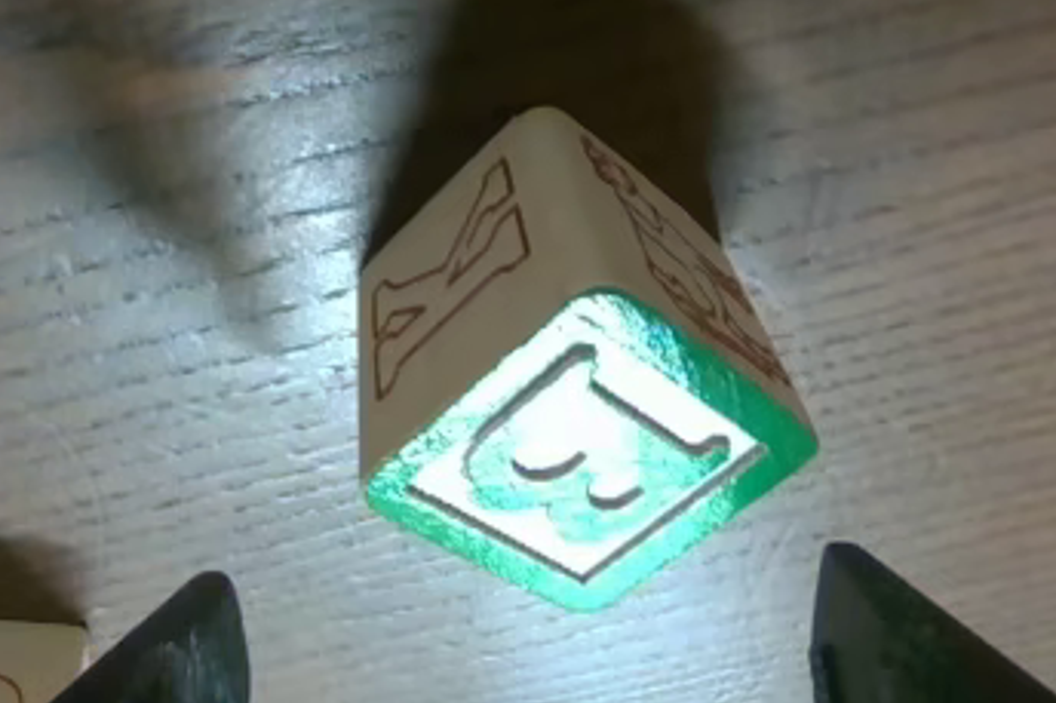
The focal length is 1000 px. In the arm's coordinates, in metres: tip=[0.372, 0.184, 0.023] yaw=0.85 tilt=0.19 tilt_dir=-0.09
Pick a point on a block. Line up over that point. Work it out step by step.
Block: at (581, 406)
Where the gripper would land: (476, 421)
Offset right in the image ≈ 0.007 m
Offset up in the image ≈ 0.026 m
Image right, in the arm's axes = (cos(yaw), sin(yaw)) = (cos(0.85), sin(0.85)) = (0.660, 0.751)
Image up, in the arm's axes = (-sin(yaw), cos(yaw)) = (-0.751, 0.660)
Move = offset right * image right + offset up * image up = 0.007 * (0.660, 0.751) + 0.026 * (-0.751, 0.660) = (-0.015, 0.022) m
Goal = tip + move = (0.372, 0.184) + (-0.015, 0.022) = (0.357, 0.206) m
Length of the move = sqrt((-0.015)^2 + 0.022^2) = 0.027 m
Lined up to begin with (within 0.02 m)? 0.027 >= 0.02, so no
